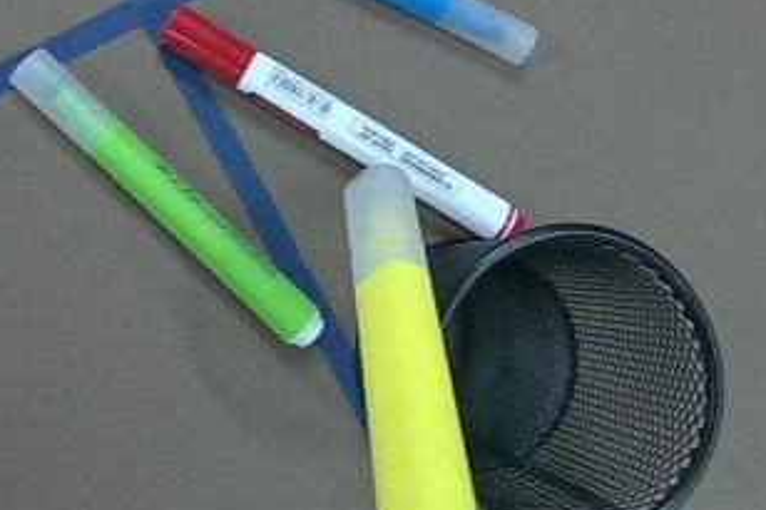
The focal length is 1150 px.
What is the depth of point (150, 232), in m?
0.391
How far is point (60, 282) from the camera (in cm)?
38.2
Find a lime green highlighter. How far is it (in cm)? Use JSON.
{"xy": [41, 78], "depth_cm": 37.7}
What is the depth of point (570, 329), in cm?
41.1
